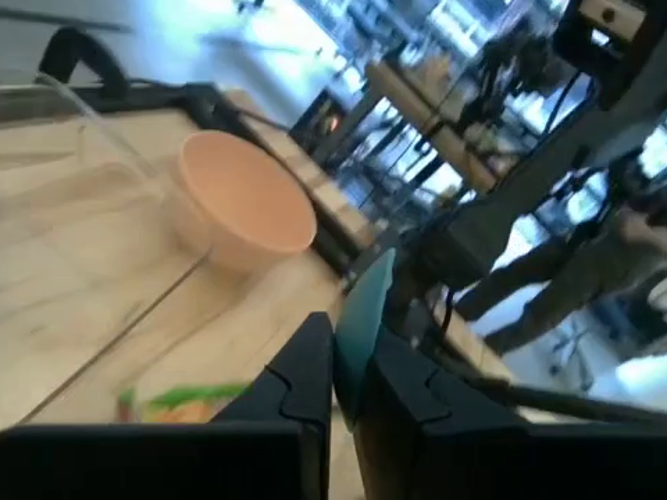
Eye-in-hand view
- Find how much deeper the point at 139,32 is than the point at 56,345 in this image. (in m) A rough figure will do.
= 2.22
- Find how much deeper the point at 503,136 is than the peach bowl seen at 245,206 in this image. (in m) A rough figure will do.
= 1.36
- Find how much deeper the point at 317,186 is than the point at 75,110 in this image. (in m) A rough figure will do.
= 0.27
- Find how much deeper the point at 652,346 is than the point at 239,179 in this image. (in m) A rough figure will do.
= 2.63
